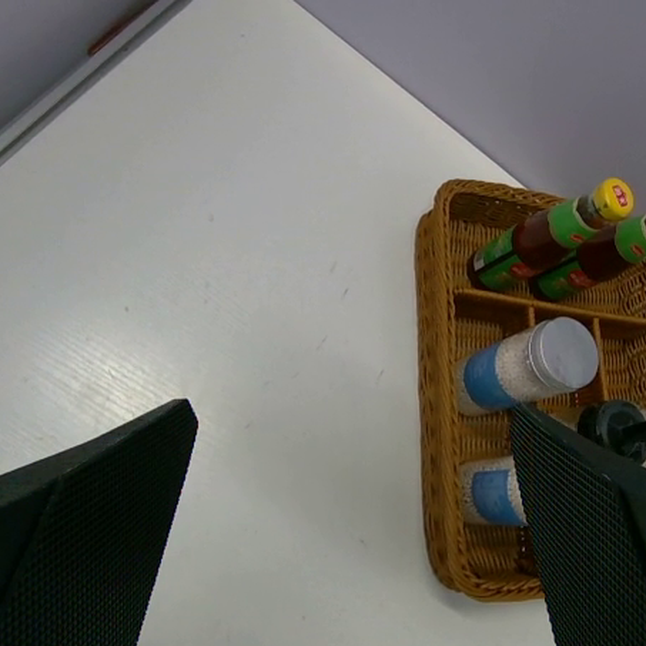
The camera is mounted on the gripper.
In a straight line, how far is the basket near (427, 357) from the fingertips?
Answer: 0.392 m
